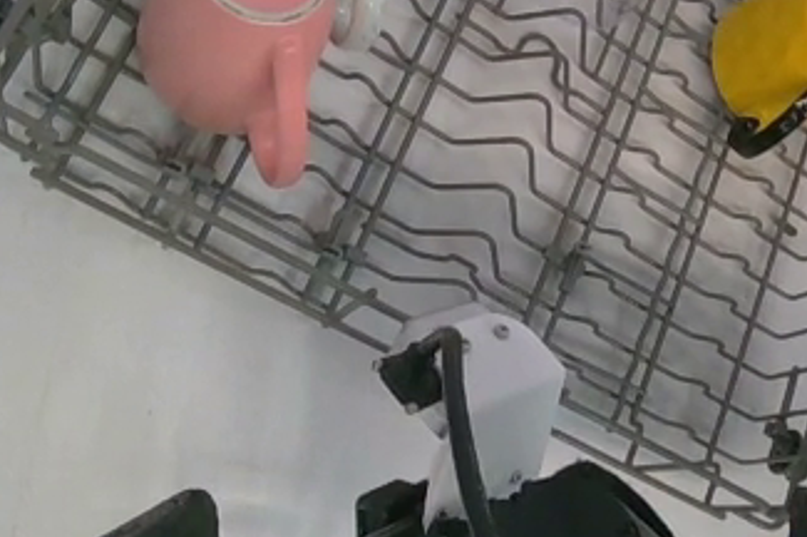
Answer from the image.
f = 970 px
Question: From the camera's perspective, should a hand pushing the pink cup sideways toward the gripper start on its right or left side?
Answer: left

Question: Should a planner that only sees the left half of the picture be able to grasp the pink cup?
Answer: yes

